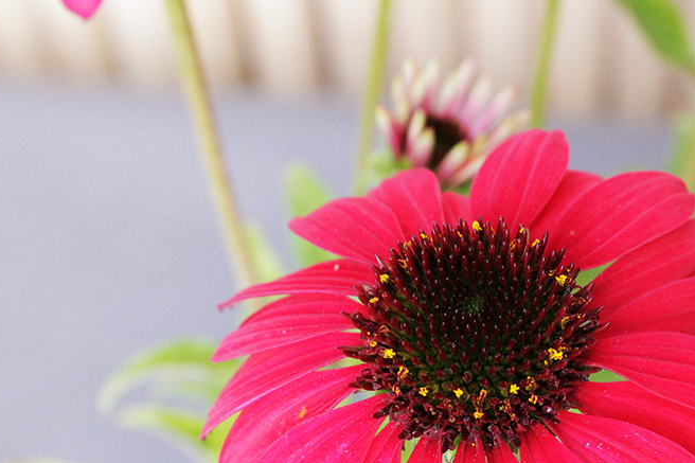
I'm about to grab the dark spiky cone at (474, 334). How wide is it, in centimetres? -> 3.7
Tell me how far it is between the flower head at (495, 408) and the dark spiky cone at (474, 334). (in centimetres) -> 1.2
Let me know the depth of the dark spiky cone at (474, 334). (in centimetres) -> 18.5
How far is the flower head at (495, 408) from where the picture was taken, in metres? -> 0.180
